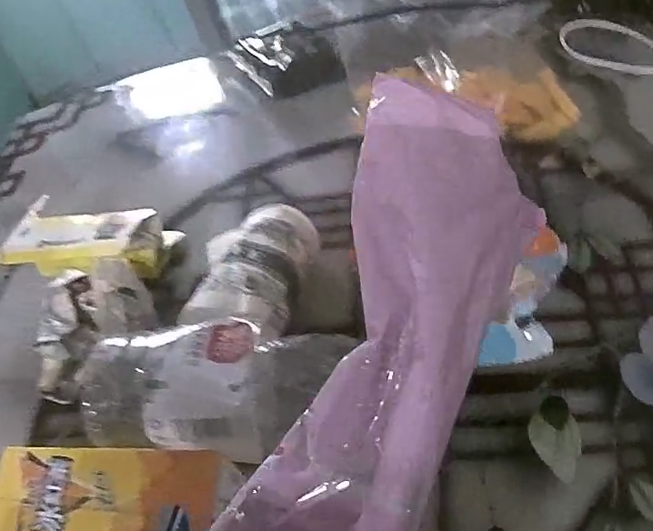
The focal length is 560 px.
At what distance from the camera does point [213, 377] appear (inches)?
9.3 in.
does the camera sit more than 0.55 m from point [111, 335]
No.
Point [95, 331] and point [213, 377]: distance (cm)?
8.6 cm.
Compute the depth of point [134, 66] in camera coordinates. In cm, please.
256.5 cm.
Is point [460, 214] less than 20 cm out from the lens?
Yes.
